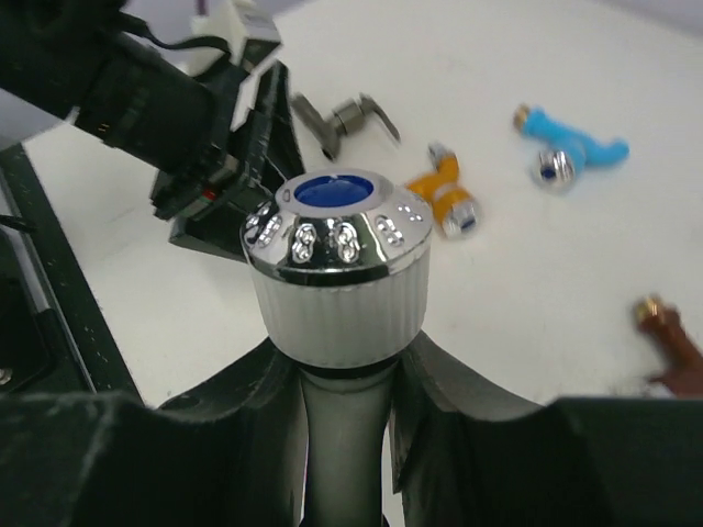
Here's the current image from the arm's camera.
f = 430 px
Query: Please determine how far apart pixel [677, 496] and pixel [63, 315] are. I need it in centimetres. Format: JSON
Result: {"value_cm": 46.0}
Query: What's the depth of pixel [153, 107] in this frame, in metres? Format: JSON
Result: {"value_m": 0.220}
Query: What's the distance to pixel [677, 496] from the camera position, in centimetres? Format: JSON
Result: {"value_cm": 2.9}
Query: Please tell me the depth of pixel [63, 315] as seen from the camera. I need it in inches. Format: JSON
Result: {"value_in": 15.3}
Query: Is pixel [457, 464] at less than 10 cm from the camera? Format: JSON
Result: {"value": true}
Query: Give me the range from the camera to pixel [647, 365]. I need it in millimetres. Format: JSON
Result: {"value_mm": 308}
